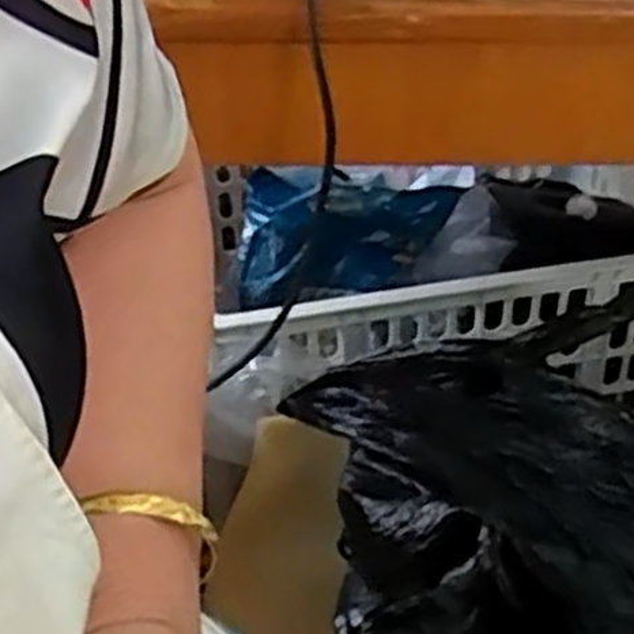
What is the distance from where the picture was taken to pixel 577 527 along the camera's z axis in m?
0.717

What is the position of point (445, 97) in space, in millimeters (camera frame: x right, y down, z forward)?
(77, -132, 614)

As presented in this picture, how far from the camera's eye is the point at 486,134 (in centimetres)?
62.0

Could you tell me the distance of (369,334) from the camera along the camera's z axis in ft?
2.919

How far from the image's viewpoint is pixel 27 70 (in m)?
0.234

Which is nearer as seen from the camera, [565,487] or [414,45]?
[414,45]

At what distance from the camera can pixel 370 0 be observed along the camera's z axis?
0.542 meters

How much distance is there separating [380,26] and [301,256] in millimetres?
366

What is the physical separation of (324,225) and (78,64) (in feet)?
2.173

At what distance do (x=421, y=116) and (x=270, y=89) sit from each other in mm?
94

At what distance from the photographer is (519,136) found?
2.032 ft

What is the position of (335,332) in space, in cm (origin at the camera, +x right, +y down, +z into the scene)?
(1.6, 1.3, 87.7)

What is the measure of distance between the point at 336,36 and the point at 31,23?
34.7 cm

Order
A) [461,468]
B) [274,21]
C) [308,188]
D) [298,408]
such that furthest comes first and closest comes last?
[308,188] > [298,408] > [461,468] > [274,21]

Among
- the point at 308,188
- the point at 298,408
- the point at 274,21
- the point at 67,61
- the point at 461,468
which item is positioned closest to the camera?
the point at 67,61

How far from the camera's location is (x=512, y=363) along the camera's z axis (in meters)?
0.707

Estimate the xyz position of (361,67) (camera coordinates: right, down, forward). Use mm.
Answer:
(26, -148, 610)

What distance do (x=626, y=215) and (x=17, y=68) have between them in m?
0.872

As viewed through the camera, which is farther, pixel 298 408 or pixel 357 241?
pixel 357 241

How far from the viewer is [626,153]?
616 millimetres

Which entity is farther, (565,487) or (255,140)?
(565,487)

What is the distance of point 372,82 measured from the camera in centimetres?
61.4
